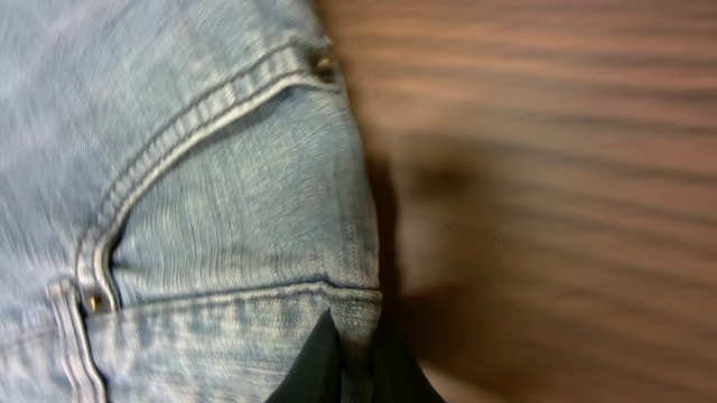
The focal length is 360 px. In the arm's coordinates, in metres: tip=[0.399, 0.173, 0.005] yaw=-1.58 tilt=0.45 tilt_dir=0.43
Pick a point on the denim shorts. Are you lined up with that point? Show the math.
Denim shorts: at (187, 217)
Going straight down, the gripper lands at: (360, 321)
Offset right in the image ≈ -0.058 m
Offset up in the image ≈ 0.027 m
Image right, in the arm's axes = (cos(yaw), sin(yaw)) = (cos(-1.58), sin(-1.58)) = (-0.009, -1.000)
Image up, in the arm's axes = (-sin(yaw), cos(yaw)) = (1.000, -0.009)
Move = offset right · image right + offset up · image up = -0.058 · (-0.009, -1.000) + 0.027 · (1.000, -0.009) = (0.028, 0.058) m
Target = tip + move = (0.399, 0.173) + (0.028, 0.058) = (0.427, 0.231) m
Distance to move = √(0.028² + 0.058²) = 0.064 m
Lined up (within 0.02 m)? 0.064 ≥ 0.02, so no
